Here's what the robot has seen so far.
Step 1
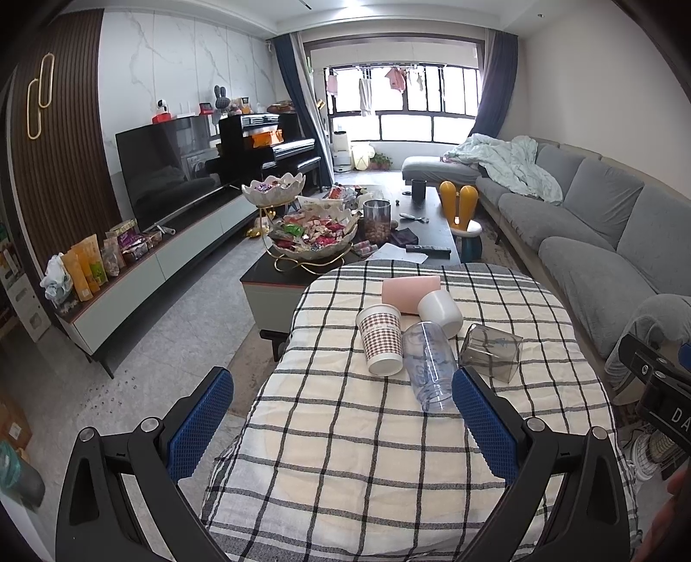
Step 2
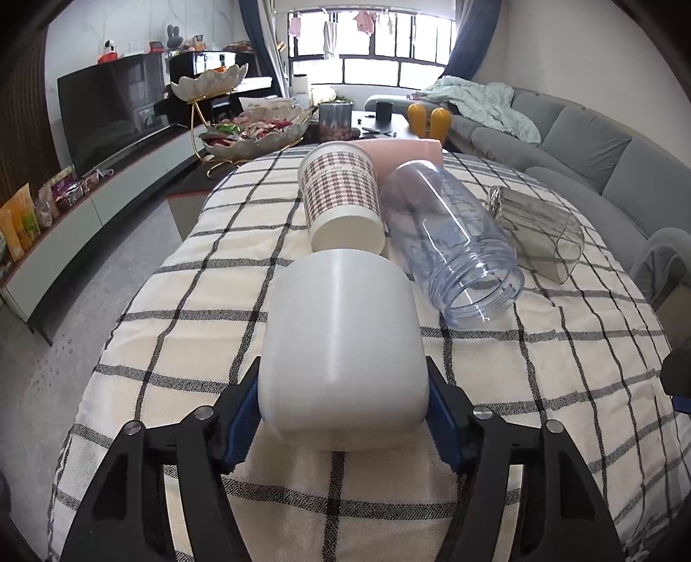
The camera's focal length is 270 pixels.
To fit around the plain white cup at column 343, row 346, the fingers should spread 6 cm.
